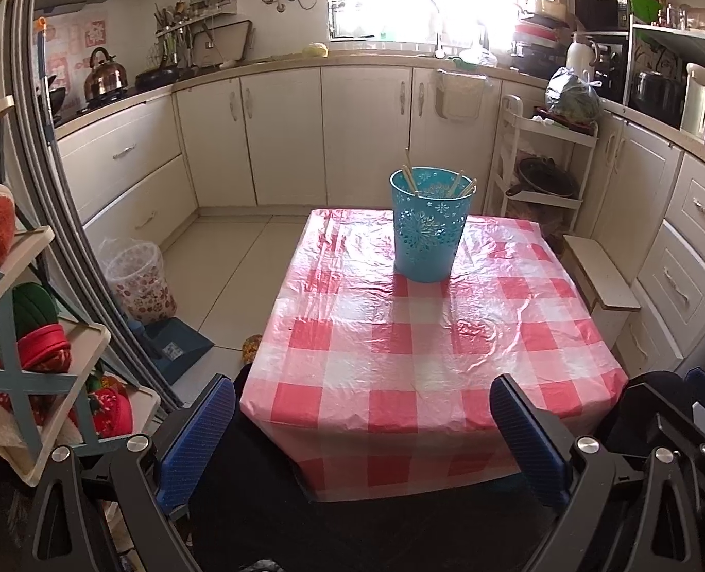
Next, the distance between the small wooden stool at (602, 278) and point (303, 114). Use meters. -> 1.305m.
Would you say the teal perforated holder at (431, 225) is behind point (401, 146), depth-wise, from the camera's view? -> No.
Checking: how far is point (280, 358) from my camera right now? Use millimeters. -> 395mm.
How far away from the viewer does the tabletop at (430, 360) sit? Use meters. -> 0.395m.
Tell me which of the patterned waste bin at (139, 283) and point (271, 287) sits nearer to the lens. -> The patterned waste bin at (139, 283).
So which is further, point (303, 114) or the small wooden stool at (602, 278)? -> Point (303, 114).
